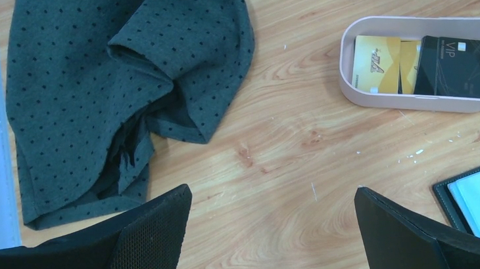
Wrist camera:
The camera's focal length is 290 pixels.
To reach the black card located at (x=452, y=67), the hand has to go right.
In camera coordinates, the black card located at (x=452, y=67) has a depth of 33 cm.
